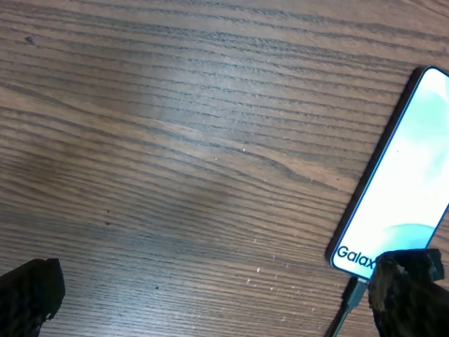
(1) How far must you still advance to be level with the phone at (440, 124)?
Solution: 13.8 cm
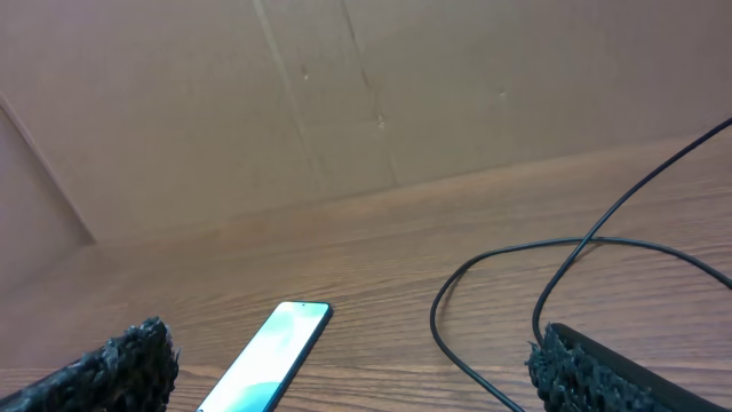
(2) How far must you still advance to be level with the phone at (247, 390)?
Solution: 16.2 cm
